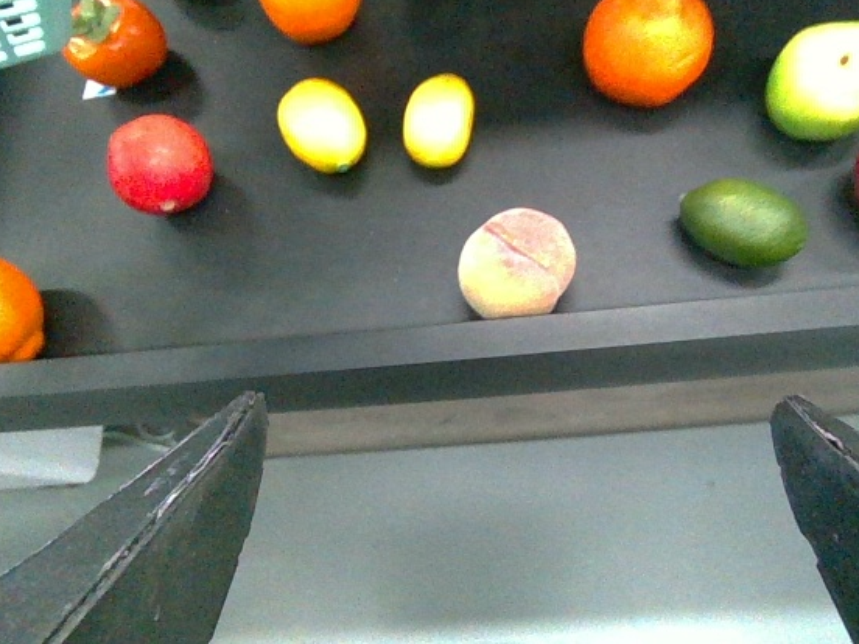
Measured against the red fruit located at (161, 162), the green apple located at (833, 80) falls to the right in the image.
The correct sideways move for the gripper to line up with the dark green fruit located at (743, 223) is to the right.
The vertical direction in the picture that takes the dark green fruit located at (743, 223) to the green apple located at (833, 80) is up.
